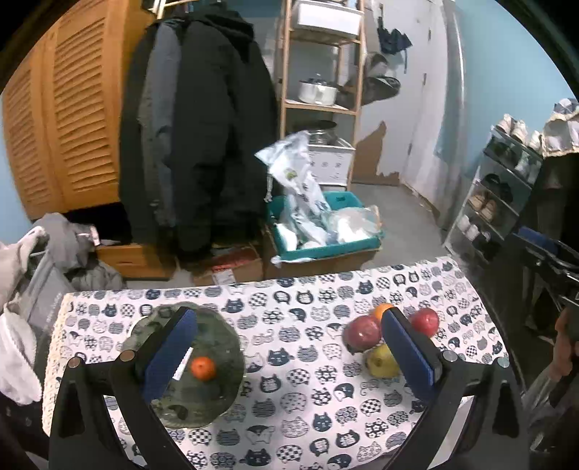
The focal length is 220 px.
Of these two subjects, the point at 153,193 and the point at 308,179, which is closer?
the point at 153,193

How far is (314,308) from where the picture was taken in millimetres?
453

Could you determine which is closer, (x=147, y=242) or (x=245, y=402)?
(x=245, y=402)

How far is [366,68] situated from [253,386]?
106.1 cm

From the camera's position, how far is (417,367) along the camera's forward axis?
6.5 cm

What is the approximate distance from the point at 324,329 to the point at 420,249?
1.112m

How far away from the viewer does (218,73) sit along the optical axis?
1.393 feet

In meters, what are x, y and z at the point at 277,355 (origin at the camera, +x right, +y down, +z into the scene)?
(-0.018, 0.197, 0.357)

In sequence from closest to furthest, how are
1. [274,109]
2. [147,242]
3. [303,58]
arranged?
[147,242]
[274,109]
[303,58]

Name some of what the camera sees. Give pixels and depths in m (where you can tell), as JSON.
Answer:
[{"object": "dark green glass plate", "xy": [217, 332]}, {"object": "yellow fruit", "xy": [381, 361], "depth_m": 0.319}, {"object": "shoe rack", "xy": [499, 188]}, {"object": "cat-print tablecloth", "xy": [289, 416], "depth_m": 0.273}, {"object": "teal bin", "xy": [326, 245], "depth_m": 0.681}, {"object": "wooden shelf", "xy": [321, 108], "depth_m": 0.694}]

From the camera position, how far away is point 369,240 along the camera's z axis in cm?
66.8

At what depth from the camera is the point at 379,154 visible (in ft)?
5.466

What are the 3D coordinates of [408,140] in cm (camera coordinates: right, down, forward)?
(105.4, -90.6, 159.3)

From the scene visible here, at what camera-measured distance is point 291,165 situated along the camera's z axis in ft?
1.903

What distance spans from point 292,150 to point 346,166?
290mm

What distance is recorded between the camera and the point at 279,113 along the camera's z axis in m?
0.696

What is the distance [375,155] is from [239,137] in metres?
1.485

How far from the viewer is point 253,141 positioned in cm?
56.9
